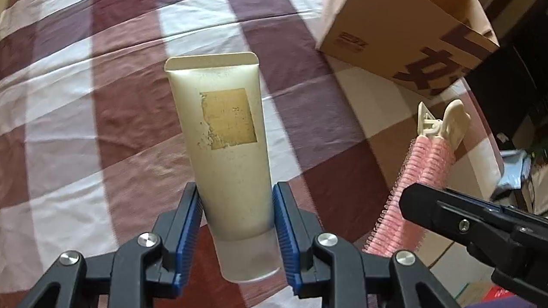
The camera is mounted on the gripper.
Would carrying the cream tube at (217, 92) to the cardboard box at (399, 16) move it farther from the camera or closer to the camera? Farther
In this wrist-camera shot, is the cardboard box at (399, 16) to the right or the left of the cream tube? Right
Is the cardboard box at (399, 16) down or up from the cream tube as it appears in the image? Up
Is the width of the cream tube larger than 2 in? Answer yes or no. No
